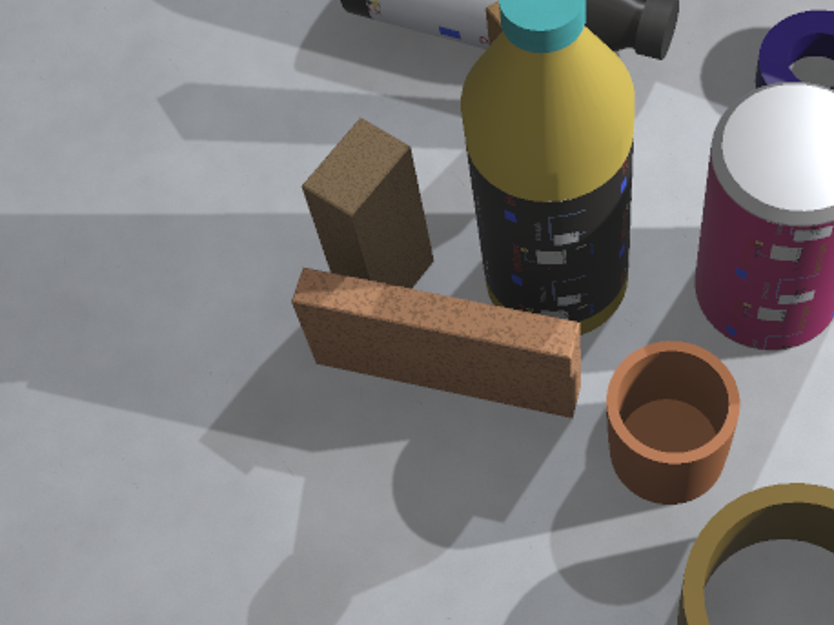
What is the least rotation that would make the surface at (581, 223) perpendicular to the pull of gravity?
Roughly 90°

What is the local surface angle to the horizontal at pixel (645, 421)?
Roughly 0°

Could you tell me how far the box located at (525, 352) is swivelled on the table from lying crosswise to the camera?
Roughly 16°

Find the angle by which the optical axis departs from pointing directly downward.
Roughly 27°

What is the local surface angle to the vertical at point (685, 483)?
Roughly 2°

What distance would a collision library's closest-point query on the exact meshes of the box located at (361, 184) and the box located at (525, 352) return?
Roughly 9mm

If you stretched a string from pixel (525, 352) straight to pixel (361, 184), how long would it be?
Roughly 96mm

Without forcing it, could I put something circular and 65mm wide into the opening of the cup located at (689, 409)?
No

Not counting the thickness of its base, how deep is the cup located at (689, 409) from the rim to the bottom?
Roughly 48mm

